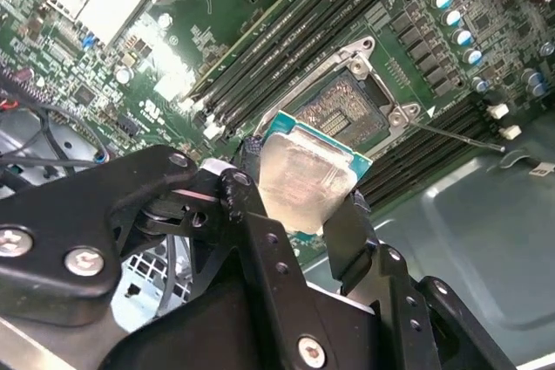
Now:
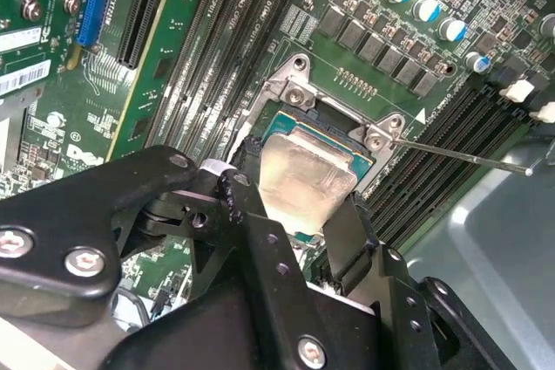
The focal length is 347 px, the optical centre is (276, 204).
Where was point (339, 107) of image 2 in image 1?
[381, 85]
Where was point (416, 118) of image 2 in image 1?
[427, 111]
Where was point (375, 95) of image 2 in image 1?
[407, 85]
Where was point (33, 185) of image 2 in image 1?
[115, 70]
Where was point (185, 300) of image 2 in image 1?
hidden
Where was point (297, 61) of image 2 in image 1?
[366, 42]
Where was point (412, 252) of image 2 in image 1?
[389, 215]
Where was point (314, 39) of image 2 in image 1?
[383, 30]
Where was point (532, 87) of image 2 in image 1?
[507, 111]
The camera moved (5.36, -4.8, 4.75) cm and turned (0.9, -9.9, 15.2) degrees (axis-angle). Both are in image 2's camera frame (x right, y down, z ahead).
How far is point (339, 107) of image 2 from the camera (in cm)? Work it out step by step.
In image 1: (381, 85)
Lens distortion: small
With the camera's turn undone = (381, 85) rotated by (-0.9, 9.9, -15.2) degrees = (412, 51)
Shift in x = 412 - 339 = 73 px
Pixels from centre = 412 - 276 = 136 px
Depth = (focal length * move right - pixels from centre * move ahead) / shift = (347 * 5.36 - 136 * 4.75) / 73 = (1859.92 - 646) / 73 = 1213.92 / 73 = 16.6 cm
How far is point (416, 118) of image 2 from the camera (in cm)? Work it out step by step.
In image 1: (427, 111)
Lens distortion: small
With the camera's turn undone = (427, 111) rotated by (-0.9, 9.9, -15.2) degrees = (470, 61)
Shift in y = 61 - 118 = -57 px
Pixels from centre = 61 - 204 = -143 px
Depth = (focal length * move down - pixels from centre * move ahead) / shift = (347 * (-4.8) - (-143) * 4.75) / (-57) = (-1665.6 - (-679.25)) / (-57) = -986.35 / (-57) = 17.3 cm
